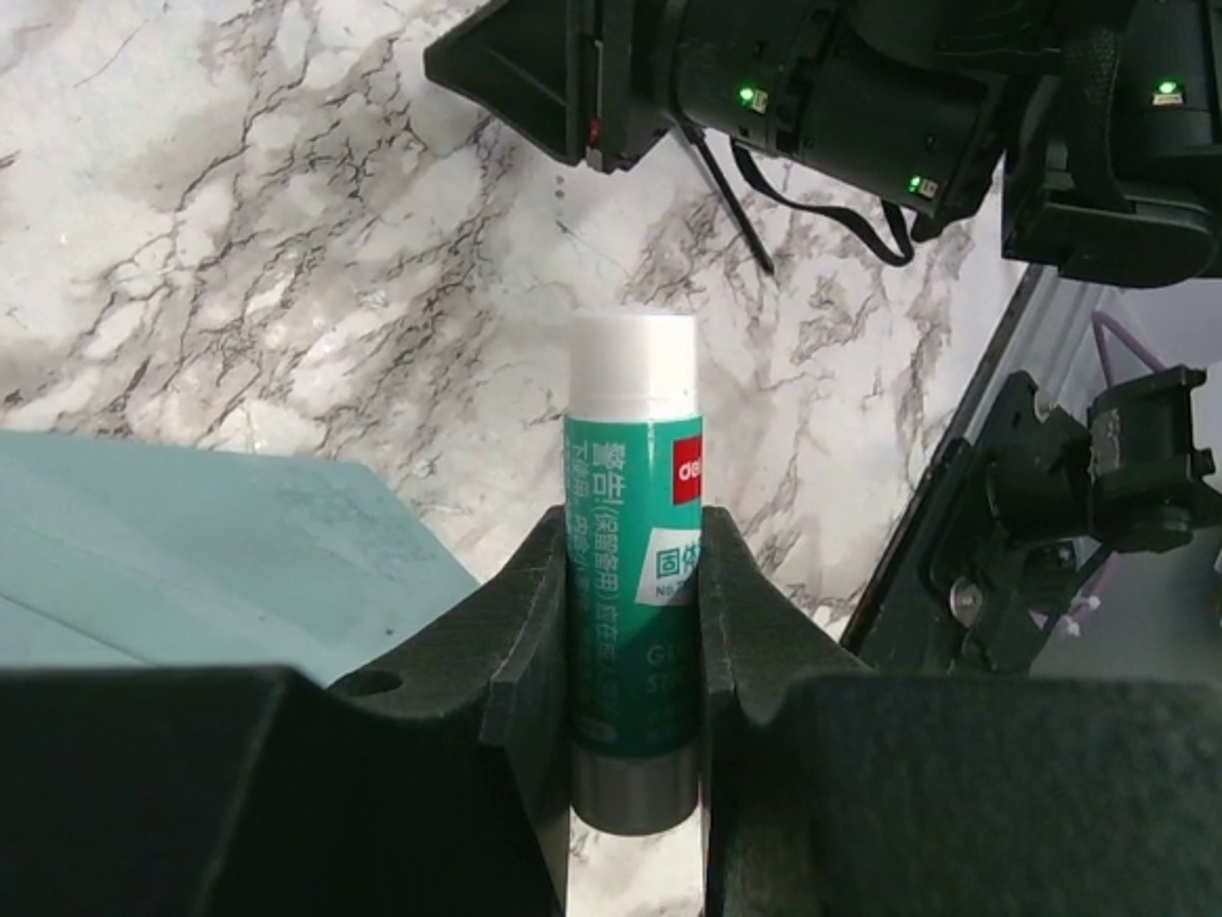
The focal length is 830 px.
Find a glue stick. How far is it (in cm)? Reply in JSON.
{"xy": [634, 413], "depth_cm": 10.6}
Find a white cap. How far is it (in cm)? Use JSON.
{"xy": [634, 354], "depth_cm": 10.5}
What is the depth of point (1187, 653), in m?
0.647
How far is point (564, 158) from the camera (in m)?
0.310
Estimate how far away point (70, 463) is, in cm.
25.0
